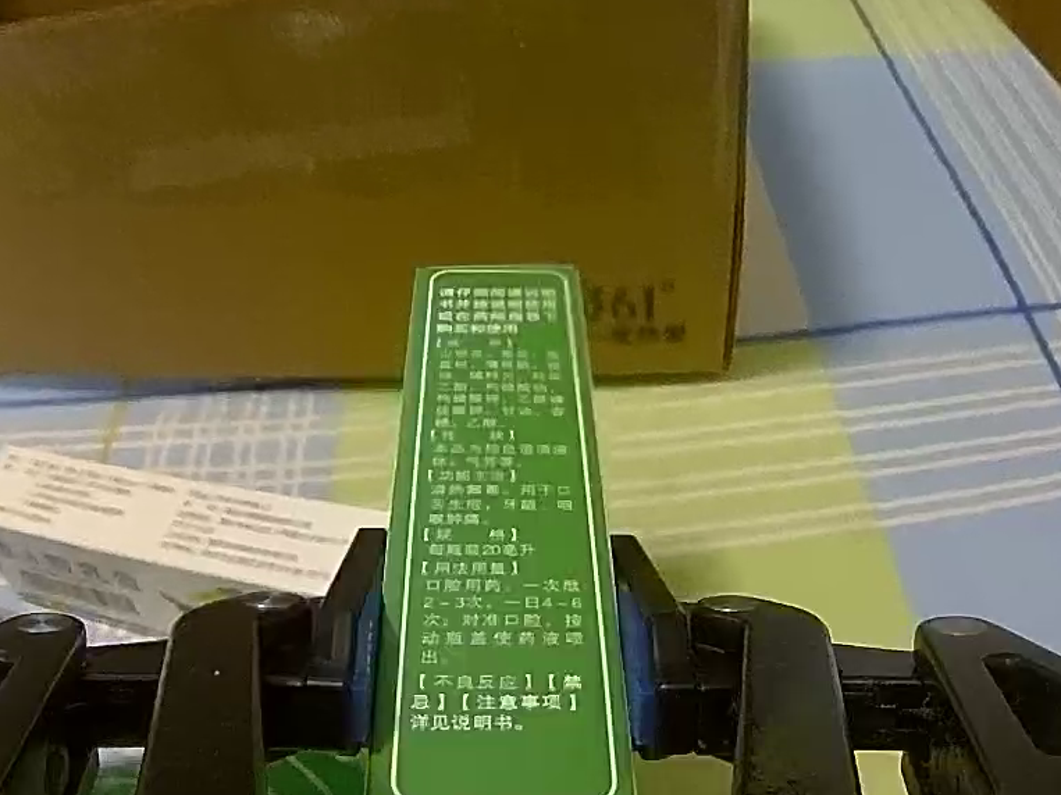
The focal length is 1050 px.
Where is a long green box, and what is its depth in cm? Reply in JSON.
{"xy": [501, 710], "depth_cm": 9.4}
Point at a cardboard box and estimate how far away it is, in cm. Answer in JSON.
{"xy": [153, 102], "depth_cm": 25.0}
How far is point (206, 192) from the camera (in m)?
0.268
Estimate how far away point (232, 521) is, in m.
0.231
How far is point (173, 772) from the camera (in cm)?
6.5
